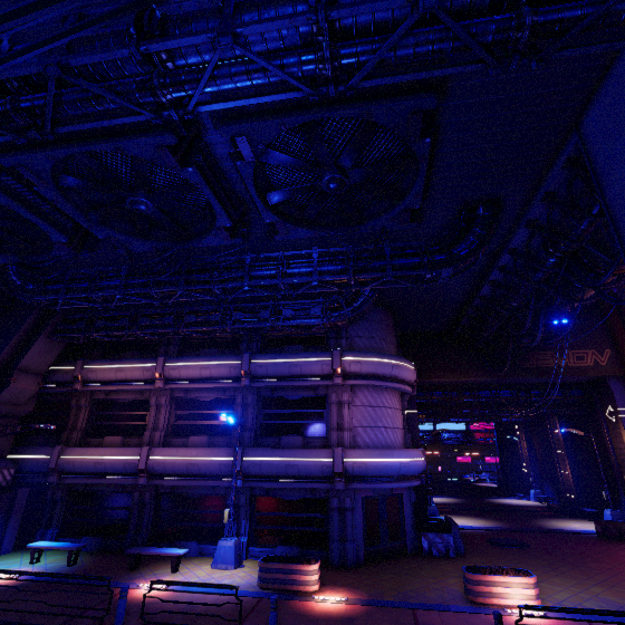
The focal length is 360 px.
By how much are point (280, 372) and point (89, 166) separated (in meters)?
12.4

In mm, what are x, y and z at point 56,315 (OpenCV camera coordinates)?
(-13473, 115, 18951)

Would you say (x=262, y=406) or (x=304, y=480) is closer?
(x=304, y=480)

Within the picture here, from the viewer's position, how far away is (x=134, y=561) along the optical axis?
50.3 ft

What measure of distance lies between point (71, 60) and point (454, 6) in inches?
204

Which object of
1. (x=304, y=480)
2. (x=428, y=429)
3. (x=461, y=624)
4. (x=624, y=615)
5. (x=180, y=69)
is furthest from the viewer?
(x=428, y=429)

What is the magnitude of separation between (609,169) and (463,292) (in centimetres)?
1187

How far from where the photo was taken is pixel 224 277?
12106 millimetres

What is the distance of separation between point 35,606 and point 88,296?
1015 cm

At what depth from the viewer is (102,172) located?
977 centimetres

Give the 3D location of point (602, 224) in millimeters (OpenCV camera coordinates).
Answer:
(9735, -2958, 11791)

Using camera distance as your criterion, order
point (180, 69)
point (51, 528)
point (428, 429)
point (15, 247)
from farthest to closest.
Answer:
point (428, 429)
point (51, 528)
point (15, 247)
point (180, 69)

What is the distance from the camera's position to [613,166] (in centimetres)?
803

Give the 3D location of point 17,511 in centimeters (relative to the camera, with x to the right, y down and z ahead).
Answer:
(-1455, 978, 1818)

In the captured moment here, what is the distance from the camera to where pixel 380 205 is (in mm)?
11506

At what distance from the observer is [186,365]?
64.4 feet

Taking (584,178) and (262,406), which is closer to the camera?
(584,178)

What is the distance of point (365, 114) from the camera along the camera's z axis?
7.69 m

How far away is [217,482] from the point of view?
17.6m

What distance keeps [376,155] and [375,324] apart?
11.9 metres

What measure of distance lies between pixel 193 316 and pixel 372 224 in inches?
413

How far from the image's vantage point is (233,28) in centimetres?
436

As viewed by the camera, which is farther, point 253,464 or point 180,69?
point 253,464
